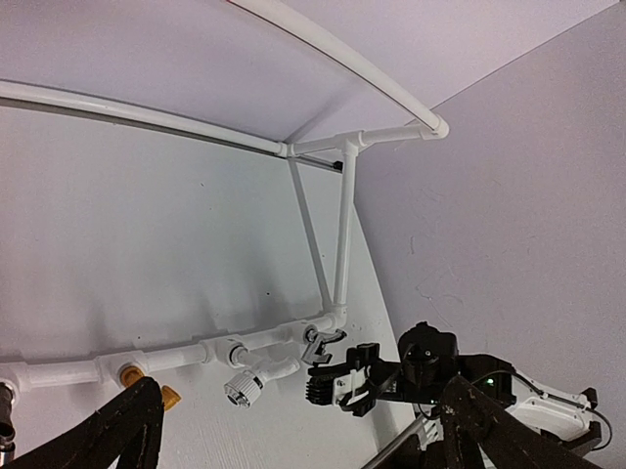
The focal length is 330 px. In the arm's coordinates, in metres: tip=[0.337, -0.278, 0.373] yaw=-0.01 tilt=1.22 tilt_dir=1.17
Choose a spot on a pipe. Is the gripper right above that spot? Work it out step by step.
Pipe: pixel (275, 12)
Spot straight below the gripper: (86, 394)
Gap right in the picture: about -0.026 m, after correcting for the viewing angle (in raw pixels, the point is right of the landing spot)
Gap up in the picture: about 0.283 m
Picture right, in the arm's axes = (cos(yaw), sin(yaw)) = (cos(-0.01), sin(-0.01)) = (1.000, -0.010)
Picture up, in the arm's axes = (-sin(yaw), cos(yaw)) = (0.010, 1.000)
Move = gap right * picture right + gap up * picture up = -0.026 * (1.000, -0.010) + 0.283 * (0.010, 1.000) = (-0.023, 0.283) m
New position = tip + move = (0.337, -0.278) + (-0.023, 0.283) = (0.314, 0.005) m
Distance to move = sqrt((-0.023)^2 + 0.283^2) = 0.284 m
Lined up (within 0.02 m)? 0.284 >= 0.02, so no
